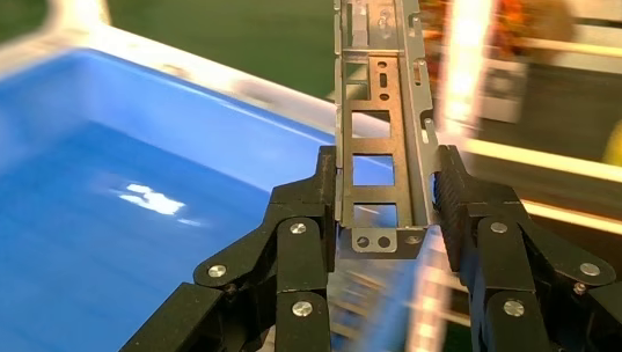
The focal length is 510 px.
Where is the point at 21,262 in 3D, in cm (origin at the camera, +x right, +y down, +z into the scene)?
(-18.9, 5.6, 35.1)

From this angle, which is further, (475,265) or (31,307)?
(31,307)

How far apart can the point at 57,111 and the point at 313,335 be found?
0.443 metres

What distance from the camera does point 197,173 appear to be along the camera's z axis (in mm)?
434

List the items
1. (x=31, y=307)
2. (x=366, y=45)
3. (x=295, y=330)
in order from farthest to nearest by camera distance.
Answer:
(x=31, y=307) > (x=366, y=45) > (x=295, y=330)

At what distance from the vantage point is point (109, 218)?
0.387 metres

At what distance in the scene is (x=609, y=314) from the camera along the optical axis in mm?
89

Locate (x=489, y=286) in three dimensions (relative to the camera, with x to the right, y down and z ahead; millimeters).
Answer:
(35, 22, 96)

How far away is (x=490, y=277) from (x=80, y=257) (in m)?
0.323

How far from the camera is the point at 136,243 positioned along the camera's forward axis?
0.371m

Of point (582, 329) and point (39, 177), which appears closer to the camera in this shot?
point (582, 329)

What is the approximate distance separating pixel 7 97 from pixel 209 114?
0.158 m

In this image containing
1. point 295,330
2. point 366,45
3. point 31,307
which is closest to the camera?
point 295,330

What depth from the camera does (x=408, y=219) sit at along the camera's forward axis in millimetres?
151

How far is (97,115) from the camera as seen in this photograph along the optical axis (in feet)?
1.590

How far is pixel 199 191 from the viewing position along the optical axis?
1.366ft

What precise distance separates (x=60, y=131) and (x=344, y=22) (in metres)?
0.350

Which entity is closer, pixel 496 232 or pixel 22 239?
pixel 496 232

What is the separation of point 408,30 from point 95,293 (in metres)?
0.261

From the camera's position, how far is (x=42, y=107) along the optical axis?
0.449 m

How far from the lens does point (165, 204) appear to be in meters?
0.403

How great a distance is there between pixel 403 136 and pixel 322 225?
0.058 meters

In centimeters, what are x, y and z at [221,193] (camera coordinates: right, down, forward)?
(-7.1, 1.4, 41.7)
